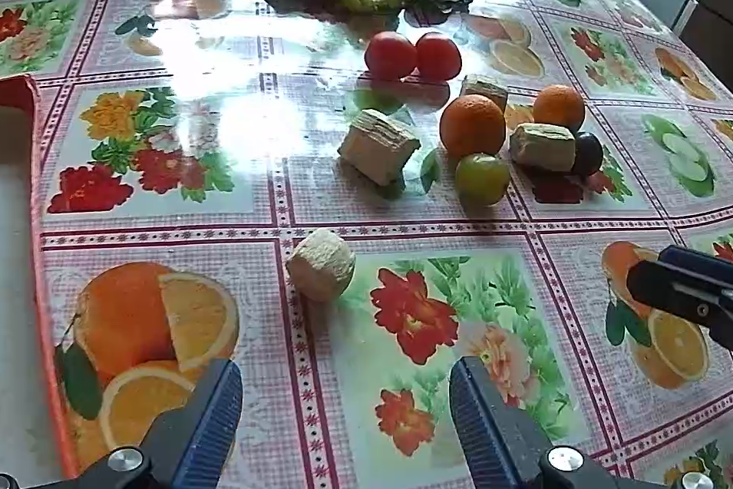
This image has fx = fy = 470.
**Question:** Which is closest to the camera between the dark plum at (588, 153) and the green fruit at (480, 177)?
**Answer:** The green fruit.

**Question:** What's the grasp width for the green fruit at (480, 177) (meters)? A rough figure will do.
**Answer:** Around 0.03 m.

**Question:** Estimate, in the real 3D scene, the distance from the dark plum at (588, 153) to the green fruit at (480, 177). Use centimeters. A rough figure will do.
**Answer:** Around 9 cm.

